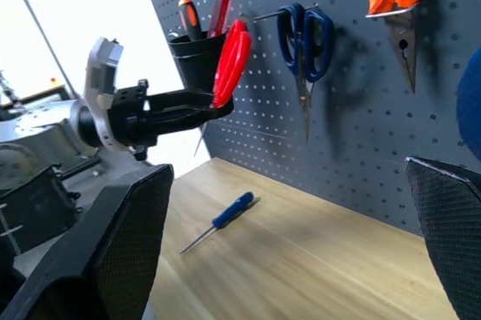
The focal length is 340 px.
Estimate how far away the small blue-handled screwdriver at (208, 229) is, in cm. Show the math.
Physical size: about 15.2 cm
Edge pixels: (179, 252), (254, 195)
Apparent size = sqrt((254 - 179)^2 + (252 - 195)^2) = 94 px
Distance from the camera = focal length * physical size / apparent size = 340 * 15.2 / 94 = 55.0 cm
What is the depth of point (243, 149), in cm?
68.6
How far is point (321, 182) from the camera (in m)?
0.511
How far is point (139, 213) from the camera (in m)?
0.077
